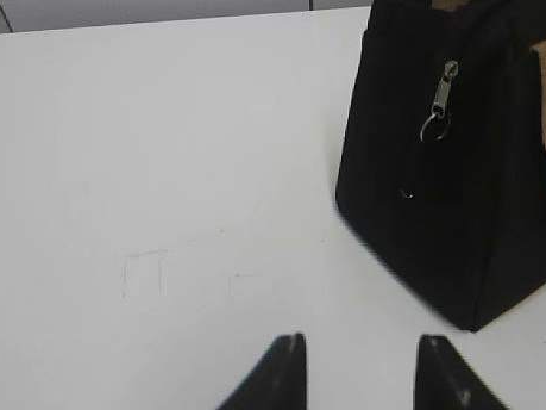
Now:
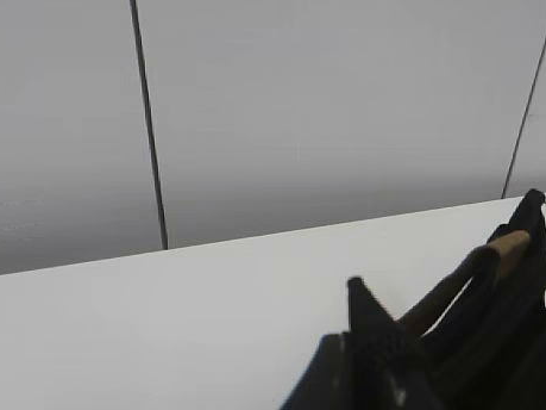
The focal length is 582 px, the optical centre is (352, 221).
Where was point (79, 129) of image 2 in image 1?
out of view
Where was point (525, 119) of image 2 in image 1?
out of view
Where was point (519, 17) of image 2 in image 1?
out of view
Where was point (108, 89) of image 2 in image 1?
out of view
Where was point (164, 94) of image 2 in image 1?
out of view
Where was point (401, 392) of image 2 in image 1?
on the gripper
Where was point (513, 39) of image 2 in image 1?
out of view
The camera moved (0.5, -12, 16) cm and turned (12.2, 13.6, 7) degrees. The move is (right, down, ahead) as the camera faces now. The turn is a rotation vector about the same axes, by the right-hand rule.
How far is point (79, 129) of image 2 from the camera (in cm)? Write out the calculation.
In image 1: out of view, so can't triangulate
Estimated depth: about 51.6 cm
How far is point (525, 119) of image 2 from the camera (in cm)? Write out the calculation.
In image 1: out of view, so can't triangulate
Estimated depth: about 67.4 cm
